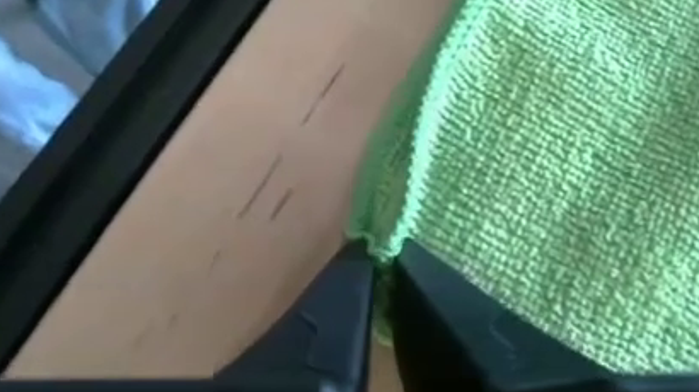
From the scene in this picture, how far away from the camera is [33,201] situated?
100 millimetres

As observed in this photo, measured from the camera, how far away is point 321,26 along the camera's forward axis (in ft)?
0.377

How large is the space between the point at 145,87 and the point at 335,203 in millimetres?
45

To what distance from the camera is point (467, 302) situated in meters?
0.078

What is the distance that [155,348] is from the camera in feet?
0.314

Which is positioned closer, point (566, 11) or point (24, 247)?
point (24, 247)

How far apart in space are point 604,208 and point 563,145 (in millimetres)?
15

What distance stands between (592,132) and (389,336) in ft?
0.198

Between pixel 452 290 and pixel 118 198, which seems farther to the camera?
pixel 118 198

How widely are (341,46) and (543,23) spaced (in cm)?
4.5

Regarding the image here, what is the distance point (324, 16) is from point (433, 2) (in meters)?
0.024

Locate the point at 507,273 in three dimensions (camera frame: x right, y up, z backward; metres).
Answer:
(0.030, -0.015, -0.107)

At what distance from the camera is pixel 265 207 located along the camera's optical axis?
104 mm

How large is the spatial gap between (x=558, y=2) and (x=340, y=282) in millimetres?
84

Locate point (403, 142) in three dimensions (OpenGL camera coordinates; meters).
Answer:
(0.010, 0.011, -0.109)

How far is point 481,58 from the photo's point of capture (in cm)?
11.8

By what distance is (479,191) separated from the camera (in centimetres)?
11.1

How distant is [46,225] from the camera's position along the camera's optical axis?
0.329 ft

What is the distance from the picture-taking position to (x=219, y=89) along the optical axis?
0.109 m

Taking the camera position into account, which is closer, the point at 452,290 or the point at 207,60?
the point at 452,290

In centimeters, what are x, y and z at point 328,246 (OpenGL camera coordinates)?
(-0.4, -0.9, -10.4)
